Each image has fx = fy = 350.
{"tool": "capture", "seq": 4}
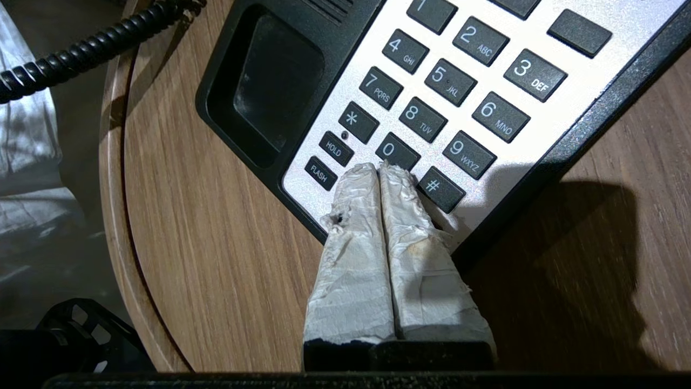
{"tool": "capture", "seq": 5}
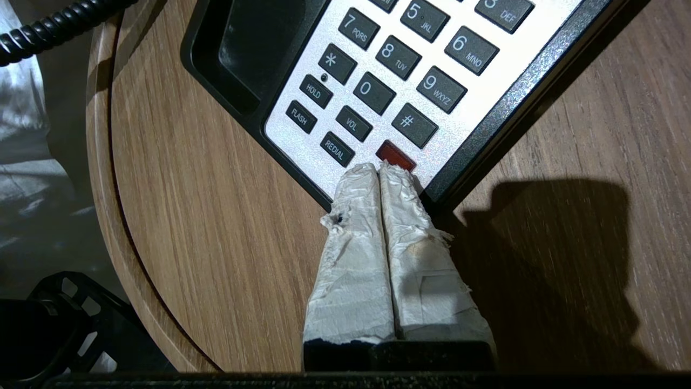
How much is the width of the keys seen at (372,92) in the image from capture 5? around 1.0 cm
